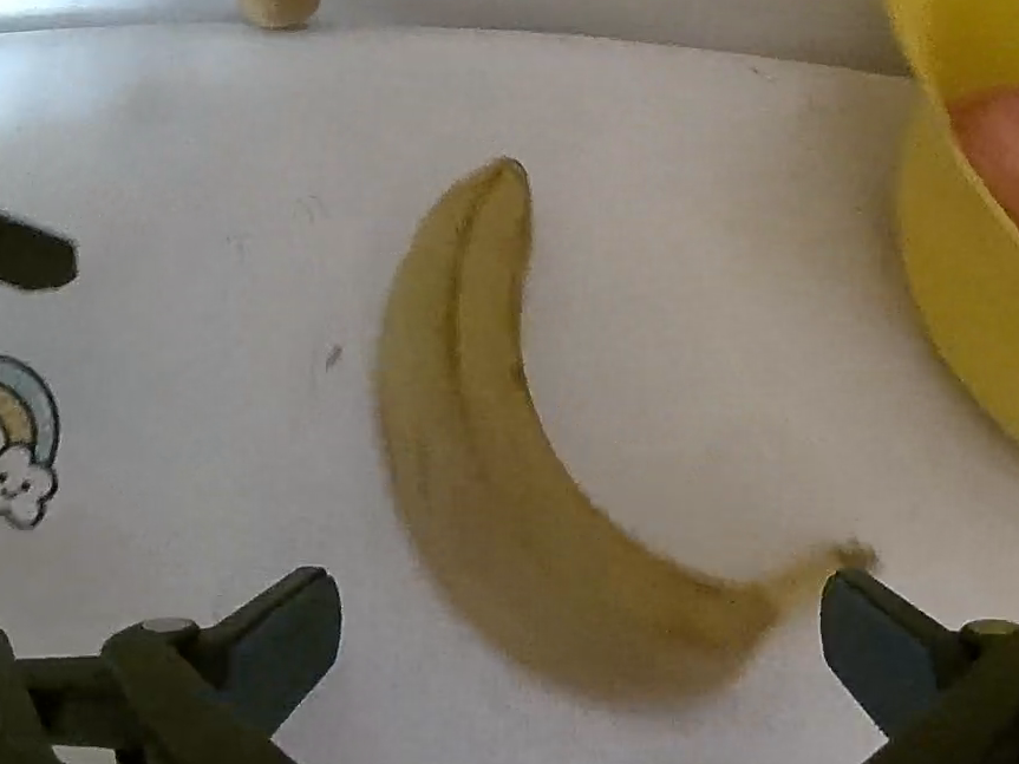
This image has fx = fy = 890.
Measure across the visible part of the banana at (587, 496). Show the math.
Physical size ≈ 12.2 cm
Opposite edges: (392, 285), (745, 667)
Apparent size = √((745 - 392)² + (667 - 285)²) = 520 px
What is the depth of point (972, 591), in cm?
22.8
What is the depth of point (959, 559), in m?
0.232
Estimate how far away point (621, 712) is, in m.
0.192
